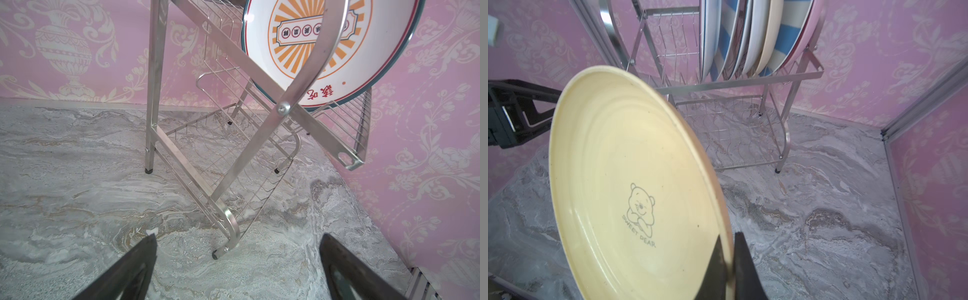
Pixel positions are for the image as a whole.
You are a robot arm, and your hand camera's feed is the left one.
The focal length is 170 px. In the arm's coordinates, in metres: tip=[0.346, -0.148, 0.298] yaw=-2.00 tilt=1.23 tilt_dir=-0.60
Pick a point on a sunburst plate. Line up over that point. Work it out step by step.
Sunburst plate: at (364, 51)
Spot straight below the gripper: (165, 288)
Error right in the picture ≈ 0.129 m
Error up in the picture ≈ 0.187 m
Picture right, in the arm's axes = (cos(yaw), sin(yaw)) = (cos(-2.00), sin(-2.00)) = (-0.416, -0.909)
Picture up, in the arm's axes = (-sin(yaw), cos(yaw)) = (0.909, -0.416)
Move = error right × picture right + error up × picture up = 0.129 × (-0.416, -0.909) + 0.187 × (0.909, -0.416) = (0.116, -0.195) m
New position = tip + move = (0.346, -0.148) + (0.116, -0.195) = (0.462, -0.343) m
Length of the move = √(0.116² + (-0.195)²) = 0.227 m
Lined up before the move (within 0.02 m)? 0.227 ≥ 0.02, so no
